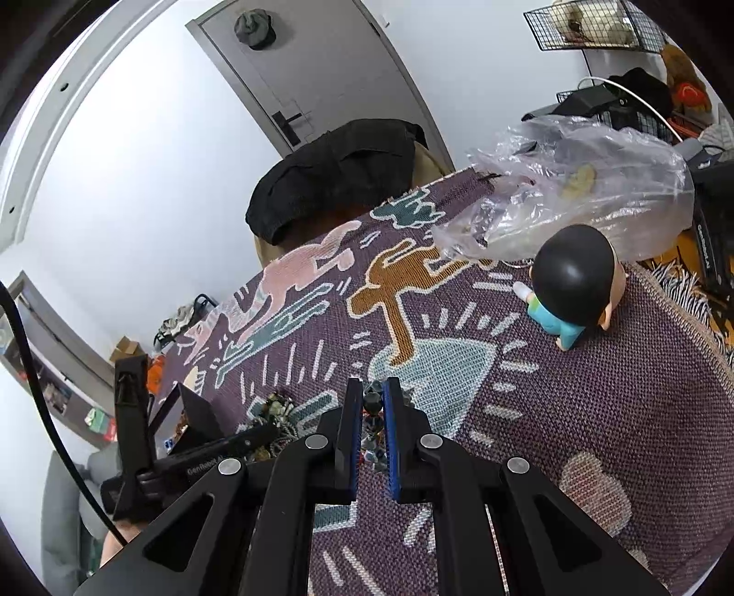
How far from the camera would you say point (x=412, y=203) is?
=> 42.7 cm
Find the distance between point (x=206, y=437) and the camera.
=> 26.0 cm
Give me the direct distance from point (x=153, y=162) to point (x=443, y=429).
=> 202.0 cm
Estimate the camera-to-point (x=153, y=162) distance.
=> 118.1 cm
